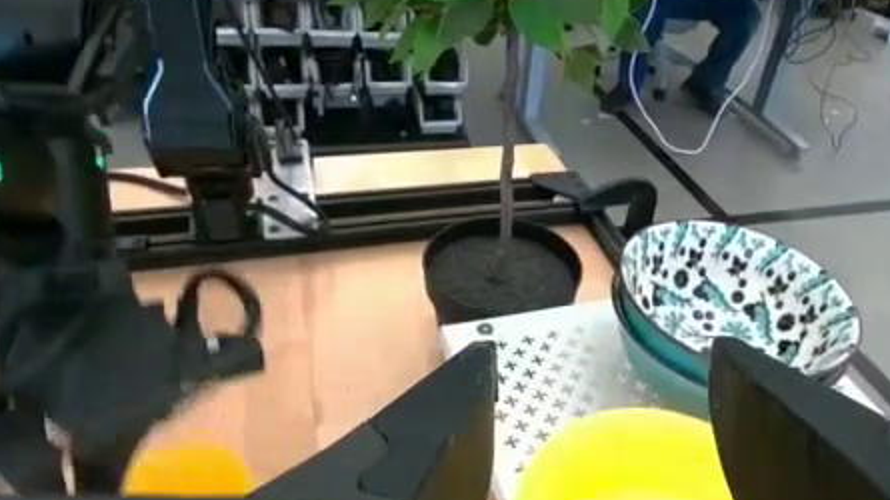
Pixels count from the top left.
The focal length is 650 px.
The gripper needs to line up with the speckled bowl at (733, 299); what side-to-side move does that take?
Right: 102 mm
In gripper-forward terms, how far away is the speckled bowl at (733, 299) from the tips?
243 mm
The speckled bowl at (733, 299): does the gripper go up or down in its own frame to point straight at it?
Down
